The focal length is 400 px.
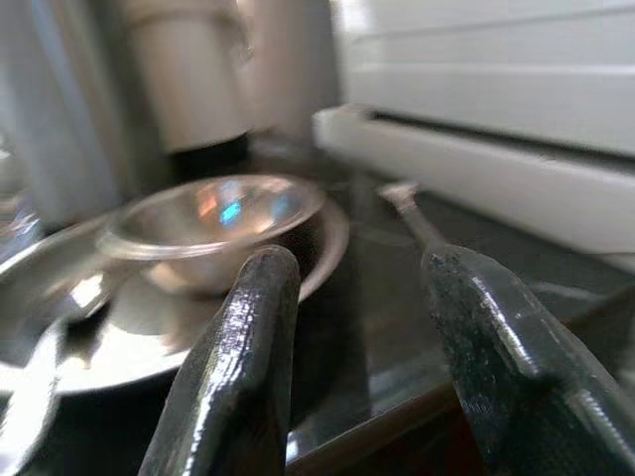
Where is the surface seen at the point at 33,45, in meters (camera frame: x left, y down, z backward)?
(0.204, -0.132, -0.284)

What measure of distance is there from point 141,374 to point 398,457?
0.104 meters

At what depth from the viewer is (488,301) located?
2.72 inches

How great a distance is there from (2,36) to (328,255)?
0.287m

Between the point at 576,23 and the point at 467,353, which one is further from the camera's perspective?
the point at 576,23

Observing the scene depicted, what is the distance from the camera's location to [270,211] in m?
0.238

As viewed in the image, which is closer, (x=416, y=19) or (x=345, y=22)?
(x=416, y=19)

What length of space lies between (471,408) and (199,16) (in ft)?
1.558

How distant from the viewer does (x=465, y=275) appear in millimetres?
77

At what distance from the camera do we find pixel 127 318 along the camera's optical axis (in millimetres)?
215

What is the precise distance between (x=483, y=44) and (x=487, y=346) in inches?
12.33

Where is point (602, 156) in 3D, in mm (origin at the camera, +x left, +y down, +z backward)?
(-192, -49, -263)

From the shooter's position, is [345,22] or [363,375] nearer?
[363,375]

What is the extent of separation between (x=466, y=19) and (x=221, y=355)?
13.73 inches

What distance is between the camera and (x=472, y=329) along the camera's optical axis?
7.3cm

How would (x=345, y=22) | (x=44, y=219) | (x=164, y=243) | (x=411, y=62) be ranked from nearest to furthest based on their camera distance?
(x=164, y=243) < (x=44, y=219) < (x=411, y=62) < (x=345, y=22)

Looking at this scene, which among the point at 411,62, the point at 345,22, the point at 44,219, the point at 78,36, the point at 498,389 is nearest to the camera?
the point at 498,389

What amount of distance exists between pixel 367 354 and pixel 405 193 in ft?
0.549

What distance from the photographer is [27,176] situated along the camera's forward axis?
1.068 feet

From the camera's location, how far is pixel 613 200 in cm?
25.0

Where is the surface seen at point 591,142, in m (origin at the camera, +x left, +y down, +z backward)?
(-0.180, -0.057, -0.257)

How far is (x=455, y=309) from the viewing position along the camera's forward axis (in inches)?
3.16

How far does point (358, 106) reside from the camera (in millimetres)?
505
